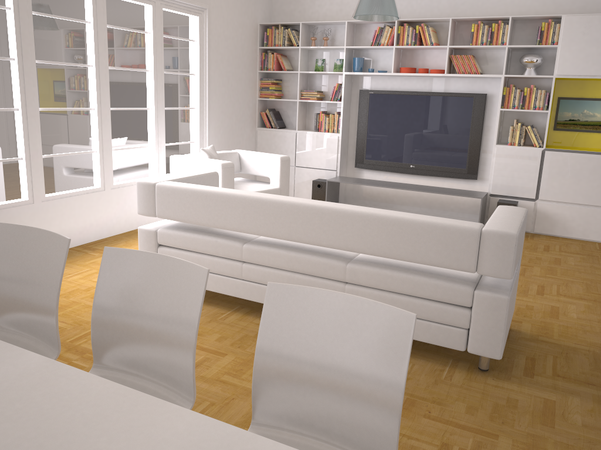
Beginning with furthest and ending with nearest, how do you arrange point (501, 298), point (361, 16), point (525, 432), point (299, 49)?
1. point (299, 49)
2. point (361, 16)
3. point (501, 298)
4. point (525, 432)

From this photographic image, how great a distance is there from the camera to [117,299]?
1895 mm

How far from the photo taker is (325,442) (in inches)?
62.2

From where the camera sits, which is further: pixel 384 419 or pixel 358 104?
pixel 358 104

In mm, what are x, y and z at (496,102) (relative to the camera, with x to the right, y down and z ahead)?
(2415, -1375, 6420)

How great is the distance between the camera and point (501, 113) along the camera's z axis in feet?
20.7

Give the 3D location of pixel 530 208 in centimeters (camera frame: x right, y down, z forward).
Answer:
(273, -6, 619)

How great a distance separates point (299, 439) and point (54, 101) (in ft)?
13.5

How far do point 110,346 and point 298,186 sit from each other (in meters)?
5.73

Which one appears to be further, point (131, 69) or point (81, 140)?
point (131, 69)

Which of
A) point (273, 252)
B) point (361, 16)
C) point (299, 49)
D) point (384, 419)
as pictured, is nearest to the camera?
point (384, 419)

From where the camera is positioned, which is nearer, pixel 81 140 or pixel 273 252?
pixel 273 252

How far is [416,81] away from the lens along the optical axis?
22.3ft

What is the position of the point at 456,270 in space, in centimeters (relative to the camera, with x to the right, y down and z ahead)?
(87, 31, 288)

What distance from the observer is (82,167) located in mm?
5027

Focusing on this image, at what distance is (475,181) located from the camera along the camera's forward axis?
22.0 feet

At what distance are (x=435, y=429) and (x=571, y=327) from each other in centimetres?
174

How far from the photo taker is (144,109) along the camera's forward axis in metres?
5.65

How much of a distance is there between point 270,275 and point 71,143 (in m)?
2.65

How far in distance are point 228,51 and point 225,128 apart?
3.26 feet

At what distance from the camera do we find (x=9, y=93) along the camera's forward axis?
4.27 m

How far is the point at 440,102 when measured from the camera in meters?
6.64

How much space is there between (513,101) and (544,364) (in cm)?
391
